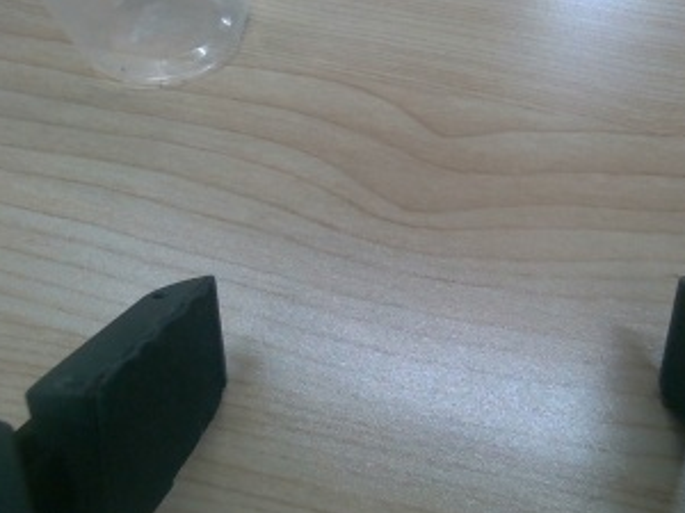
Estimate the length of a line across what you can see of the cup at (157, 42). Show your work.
Actual span ≈ 4.5 cm
Endpoints: (74, 42), (238, 42)
Apparent span = 238 − 74 = 164 px
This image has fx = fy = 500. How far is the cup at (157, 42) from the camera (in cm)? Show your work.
Depth = focal length × actual span / apparent span = 500 × 4.5 / 164 = 13.7 cm
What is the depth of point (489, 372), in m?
0.101
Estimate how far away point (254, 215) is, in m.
0.118
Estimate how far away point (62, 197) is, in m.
0.121
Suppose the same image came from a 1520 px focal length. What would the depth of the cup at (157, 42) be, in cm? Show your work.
Depth = focal length × actual span / apparent span = 1520 × 4.5 / 164 = 41.7 cm
